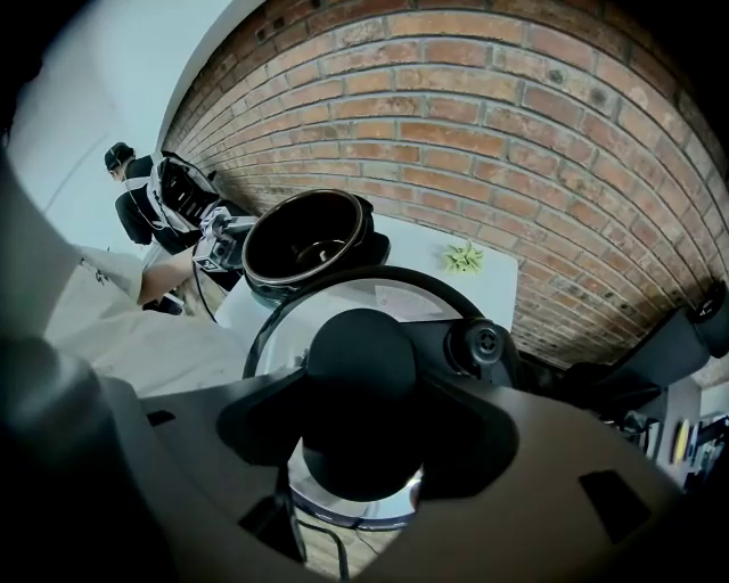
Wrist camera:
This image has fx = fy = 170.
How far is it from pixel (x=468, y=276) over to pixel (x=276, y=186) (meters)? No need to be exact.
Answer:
Roughly 0.88 metres
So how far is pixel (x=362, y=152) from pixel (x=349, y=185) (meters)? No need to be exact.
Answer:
Roughly 0.13 metres
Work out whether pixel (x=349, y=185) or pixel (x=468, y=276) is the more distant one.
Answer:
Pixel (x=349, y=185)
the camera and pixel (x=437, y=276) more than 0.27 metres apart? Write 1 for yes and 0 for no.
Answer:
1
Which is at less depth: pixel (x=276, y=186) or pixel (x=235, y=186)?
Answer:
Pixel (x=276, y=186)
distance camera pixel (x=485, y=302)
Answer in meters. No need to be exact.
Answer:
Roughly 0.36 metres
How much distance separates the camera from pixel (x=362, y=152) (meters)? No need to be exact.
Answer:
Roughly 0.39 metres
